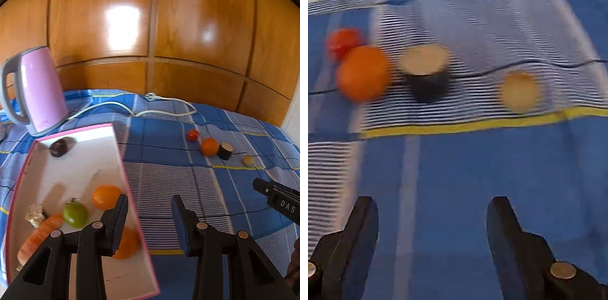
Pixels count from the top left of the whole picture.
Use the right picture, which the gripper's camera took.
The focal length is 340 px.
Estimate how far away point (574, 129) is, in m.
0.190
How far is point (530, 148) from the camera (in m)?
0.187
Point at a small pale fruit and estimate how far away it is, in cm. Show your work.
Location: (519, 91)
Opposite edges: (519, 71), (523, 113)
Apparent size = √((523 − 519)² + (113 − 71)²) = 42 px
Actual size ≈ 2.6 cm
Depth = focal length × actual size / apparent size = 340 × 2.6 / 42 = 21.0 cm
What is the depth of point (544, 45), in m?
0.245
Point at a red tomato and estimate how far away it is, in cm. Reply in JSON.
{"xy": [344, 42], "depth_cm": 25.7}
